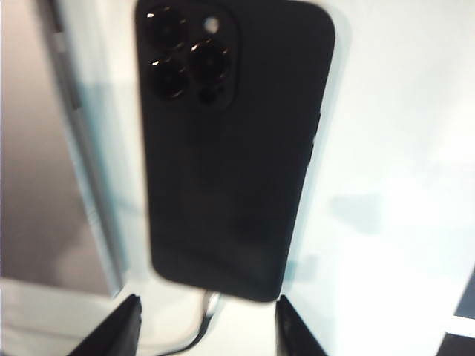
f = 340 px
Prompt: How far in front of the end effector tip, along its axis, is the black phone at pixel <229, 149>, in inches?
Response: 2.9 in

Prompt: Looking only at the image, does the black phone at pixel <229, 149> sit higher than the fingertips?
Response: yes

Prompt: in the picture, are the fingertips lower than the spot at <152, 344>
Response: no

